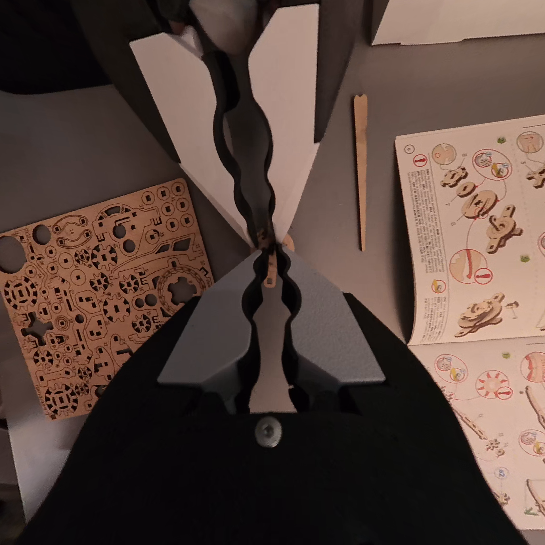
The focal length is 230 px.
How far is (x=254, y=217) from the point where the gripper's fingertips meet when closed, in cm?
3.6

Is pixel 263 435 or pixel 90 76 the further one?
pixel 90 76

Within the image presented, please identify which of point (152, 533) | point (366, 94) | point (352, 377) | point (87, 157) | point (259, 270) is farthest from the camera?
point (87, 157)

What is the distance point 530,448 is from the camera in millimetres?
170

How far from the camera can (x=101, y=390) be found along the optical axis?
0.20 meters

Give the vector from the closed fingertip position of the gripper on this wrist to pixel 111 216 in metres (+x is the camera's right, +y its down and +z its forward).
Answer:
(-0.125, -0.031, 0.026)

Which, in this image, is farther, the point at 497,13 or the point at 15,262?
the point at 15,262

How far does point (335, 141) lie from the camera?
0.16 metres

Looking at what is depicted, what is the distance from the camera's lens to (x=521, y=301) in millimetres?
146

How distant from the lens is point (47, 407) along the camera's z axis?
20.0 cm

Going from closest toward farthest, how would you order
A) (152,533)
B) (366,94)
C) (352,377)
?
(152,533), (352,377), (366,94)

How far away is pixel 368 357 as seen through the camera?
0.231ft

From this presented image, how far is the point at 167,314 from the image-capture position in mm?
183

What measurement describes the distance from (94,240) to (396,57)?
0.26 m

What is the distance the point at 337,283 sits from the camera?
17.2 centimetres

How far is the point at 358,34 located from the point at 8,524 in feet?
6.86

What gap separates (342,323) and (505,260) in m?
0.14

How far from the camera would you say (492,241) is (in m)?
0.15

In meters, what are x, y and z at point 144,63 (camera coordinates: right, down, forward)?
(-0.046, -0.075, 0.083)

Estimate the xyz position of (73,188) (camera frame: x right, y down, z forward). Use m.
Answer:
(-0.158, -0.066, 0.181)

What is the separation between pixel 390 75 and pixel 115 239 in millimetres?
232

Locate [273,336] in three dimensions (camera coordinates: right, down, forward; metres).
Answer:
(0.001, 0.051, 0.181)

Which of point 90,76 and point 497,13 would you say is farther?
point 90,76

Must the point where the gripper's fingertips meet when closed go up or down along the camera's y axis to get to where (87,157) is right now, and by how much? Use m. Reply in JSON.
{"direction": "up", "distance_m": 0.076}

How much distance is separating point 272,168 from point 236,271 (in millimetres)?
52

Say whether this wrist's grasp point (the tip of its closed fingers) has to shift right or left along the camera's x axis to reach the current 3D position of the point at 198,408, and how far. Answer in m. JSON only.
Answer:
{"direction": "left", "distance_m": 0.017}

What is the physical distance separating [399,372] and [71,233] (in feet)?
0.78
